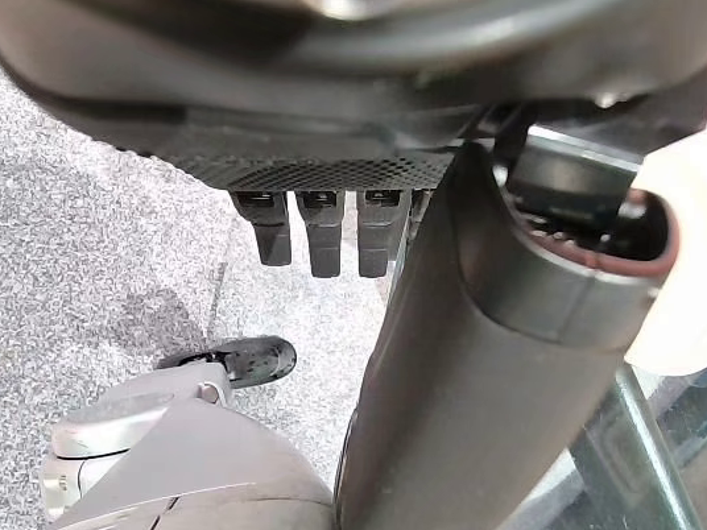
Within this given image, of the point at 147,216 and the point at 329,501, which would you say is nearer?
the point at 329,501

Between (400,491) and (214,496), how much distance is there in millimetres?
72

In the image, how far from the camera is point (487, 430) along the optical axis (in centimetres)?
6.1

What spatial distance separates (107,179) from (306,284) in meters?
0.30

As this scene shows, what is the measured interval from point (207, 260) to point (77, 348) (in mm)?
192

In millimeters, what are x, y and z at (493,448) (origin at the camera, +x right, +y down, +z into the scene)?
(23, 30, 63)

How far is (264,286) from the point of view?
58.1 centimetres

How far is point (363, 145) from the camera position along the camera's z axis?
67mm

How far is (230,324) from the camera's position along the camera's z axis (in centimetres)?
55.5

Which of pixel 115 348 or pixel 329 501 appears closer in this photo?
pixel 329 501

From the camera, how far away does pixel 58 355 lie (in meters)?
0.48

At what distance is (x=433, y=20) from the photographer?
0.148 ft

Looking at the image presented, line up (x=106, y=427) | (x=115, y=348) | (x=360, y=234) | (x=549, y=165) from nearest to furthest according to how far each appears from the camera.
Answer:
(x=549, y=165), (x=360, y=234), (x=106, y=427), (x=115, y=348)

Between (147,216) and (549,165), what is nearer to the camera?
(549,165)

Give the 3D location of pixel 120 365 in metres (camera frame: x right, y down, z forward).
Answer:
(-0.296, 0.128, 0.500)

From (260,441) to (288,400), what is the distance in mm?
419

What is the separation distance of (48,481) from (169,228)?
39.3 cm

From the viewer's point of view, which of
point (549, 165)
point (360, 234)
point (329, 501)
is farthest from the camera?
point (360, 234)

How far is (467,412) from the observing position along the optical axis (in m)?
0.06

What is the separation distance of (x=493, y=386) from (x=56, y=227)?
23.90 inches

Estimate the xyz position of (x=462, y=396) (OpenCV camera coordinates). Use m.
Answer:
(0.017, 0.020, 0.060)

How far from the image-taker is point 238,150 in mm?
68

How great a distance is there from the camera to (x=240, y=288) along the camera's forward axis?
1.870 ft
